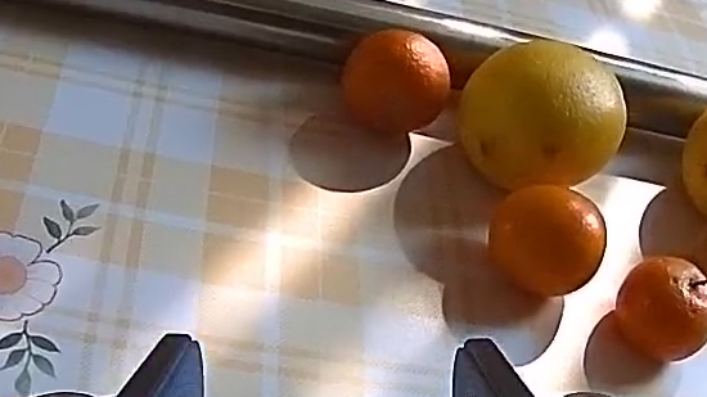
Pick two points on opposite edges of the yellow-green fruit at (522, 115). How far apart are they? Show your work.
Real span ≈ 5.9 cm
Opposite edges: (459, 121), (624, 106)
Span in the image = √((624 - 459)² + (121 - 106)²) = 166 px
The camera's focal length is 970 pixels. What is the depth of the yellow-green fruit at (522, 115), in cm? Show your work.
Depth = focal length × real span / span in the image = 970 × 5.9 / 166 = 34.5 cm
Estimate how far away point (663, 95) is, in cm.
37.9
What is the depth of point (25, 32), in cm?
33.6
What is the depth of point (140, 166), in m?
0.30
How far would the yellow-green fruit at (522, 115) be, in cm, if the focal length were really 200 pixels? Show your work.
Depth = focal length × real span / span in the image = 200 × 5.9 / 166 = 7.1 cm
